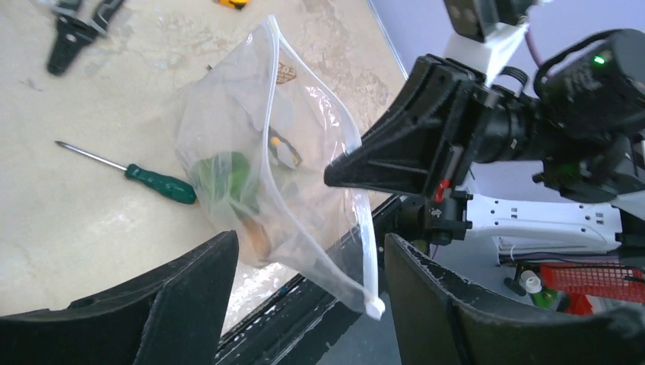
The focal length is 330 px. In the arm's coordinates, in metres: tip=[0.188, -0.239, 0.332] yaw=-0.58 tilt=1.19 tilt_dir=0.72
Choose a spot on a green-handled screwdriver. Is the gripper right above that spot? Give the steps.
Green-handled screwdriver: at (176, 189)
Going straight down, the gripper lands at: (175, 259)
Offset right in the image ≈ -0.013 m
Offset up in the image ≈ 0.084 m
Image right, in the arm's axes = (cos(yaw), sin(yaw)) = (cos(-0.58), sin(-0.58)) = (0.836, -0.548)
Image up, in the arm's axes = (-sin(yaw), cos(yaw)) = (0.548, 0.836)
Move = offset right · image right + offset up · image up = -0.013 · (0.836, -0.548) + 0.084 · (0.548, 0.836) = (0.035, 0.077) m
Target = tip + move = (0.188, -0.239) + (0.035, 0.077) = (0.223, -0.162) m
Length of the move = √(0.035² + 0.077²) = 0.085 m
Lined up (within 0.02 m)? 0.085 ≥ 0.02, so no
